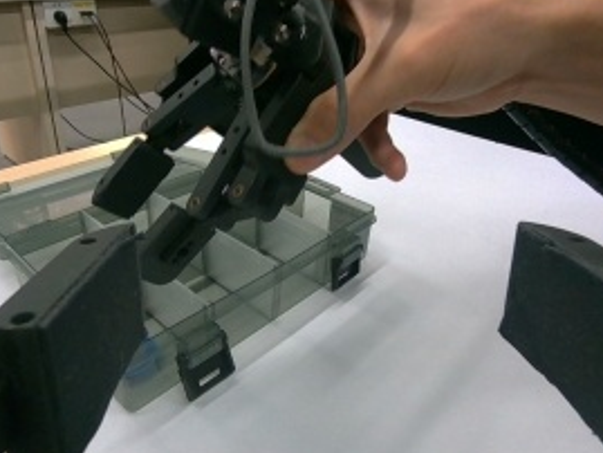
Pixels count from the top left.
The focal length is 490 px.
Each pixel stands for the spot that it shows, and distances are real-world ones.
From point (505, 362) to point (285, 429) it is 13.1cm.
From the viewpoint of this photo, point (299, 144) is 18.1cm away.
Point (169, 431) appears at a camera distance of 22.4cm.
